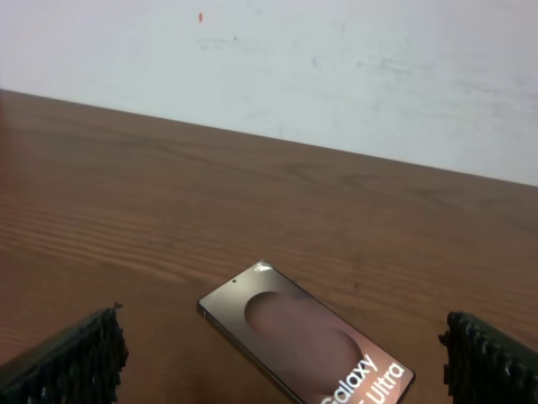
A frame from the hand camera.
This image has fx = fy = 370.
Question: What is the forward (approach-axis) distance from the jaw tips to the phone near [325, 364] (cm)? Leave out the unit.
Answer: 12.2

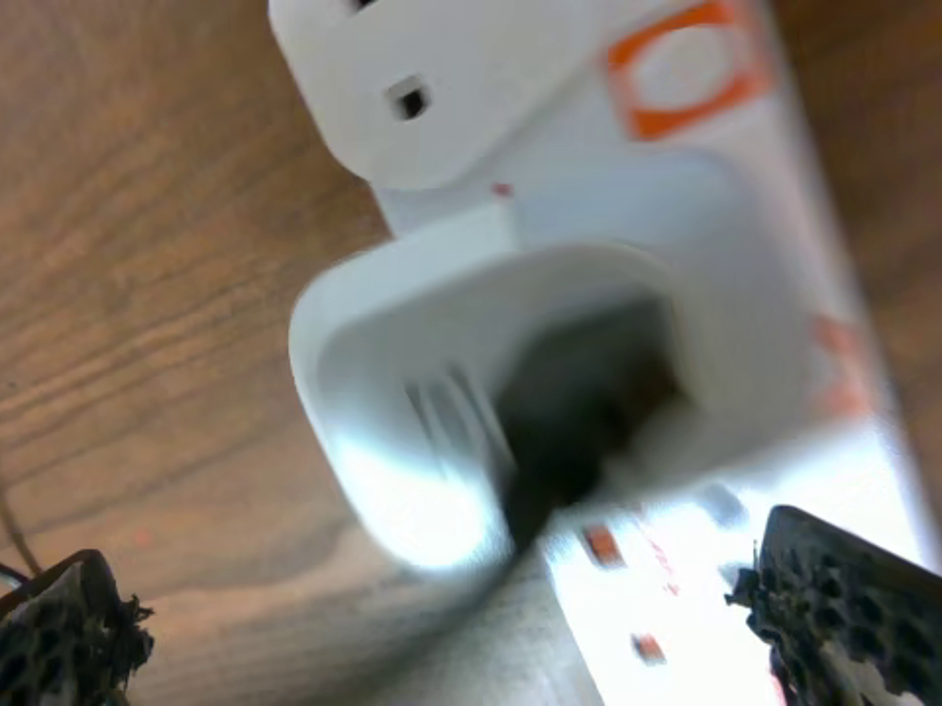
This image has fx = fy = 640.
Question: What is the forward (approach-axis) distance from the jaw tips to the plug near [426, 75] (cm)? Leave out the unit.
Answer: 4.0

